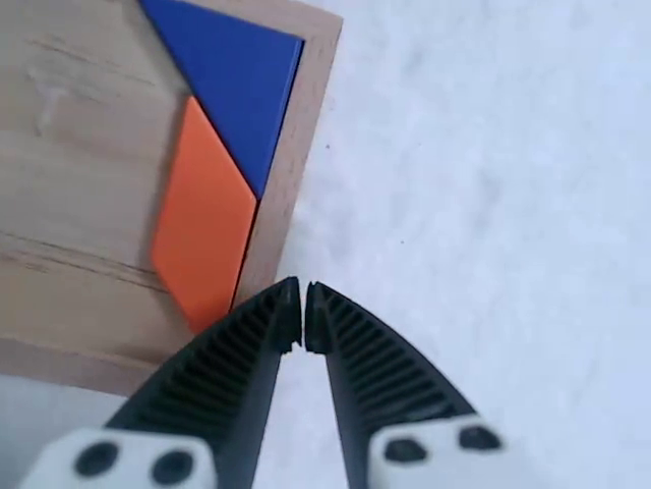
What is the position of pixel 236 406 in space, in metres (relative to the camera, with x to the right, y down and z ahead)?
(-0.016, 0.032, 0.089)

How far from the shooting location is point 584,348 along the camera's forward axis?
0.150 metres

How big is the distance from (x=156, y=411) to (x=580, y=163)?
0.144 m

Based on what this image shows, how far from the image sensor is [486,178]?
0.148 meters

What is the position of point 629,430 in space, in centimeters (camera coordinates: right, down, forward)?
(10.2, 6.3, 15.1)

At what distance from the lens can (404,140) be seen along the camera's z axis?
0.146m

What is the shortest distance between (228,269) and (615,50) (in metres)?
0.146

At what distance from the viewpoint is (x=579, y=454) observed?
0.491ft

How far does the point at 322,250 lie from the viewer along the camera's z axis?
143mm

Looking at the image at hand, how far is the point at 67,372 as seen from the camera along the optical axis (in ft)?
0.446

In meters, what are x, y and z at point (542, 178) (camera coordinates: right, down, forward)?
(0.072, -0.019, 0.150)

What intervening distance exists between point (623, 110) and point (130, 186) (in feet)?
0.525

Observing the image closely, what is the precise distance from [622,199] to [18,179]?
0.617 feet

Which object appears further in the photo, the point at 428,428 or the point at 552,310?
the point at 552,310

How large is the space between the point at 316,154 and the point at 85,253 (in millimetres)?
75

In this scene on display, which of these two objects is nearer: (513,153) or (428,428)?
(428,428)

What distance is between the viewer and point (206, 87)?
13.5 centimetres

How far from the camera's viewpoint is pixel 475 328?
0.147 metres

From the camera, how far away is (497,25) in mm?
150

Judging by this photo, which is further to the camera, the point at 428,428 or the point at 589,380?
the point at 589,380

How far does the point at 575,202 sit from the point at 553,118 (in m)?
0.028
